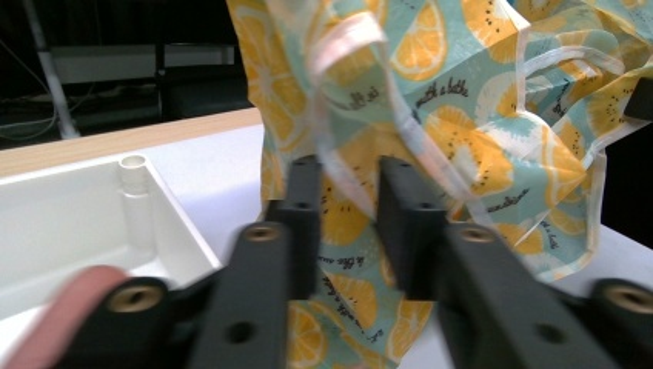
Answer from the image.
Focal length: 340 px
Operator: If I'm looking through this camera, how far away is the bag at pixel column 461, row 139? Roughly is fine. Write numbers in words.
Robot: One hundred thirty millimetres
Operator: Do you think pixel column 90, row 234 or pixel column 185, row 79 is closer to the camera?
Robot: Pixel column 90, row 234
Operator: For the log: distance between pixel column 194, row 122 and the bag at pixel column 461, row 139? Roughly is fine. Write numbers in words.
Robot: Four hundred thirty-one millimetres
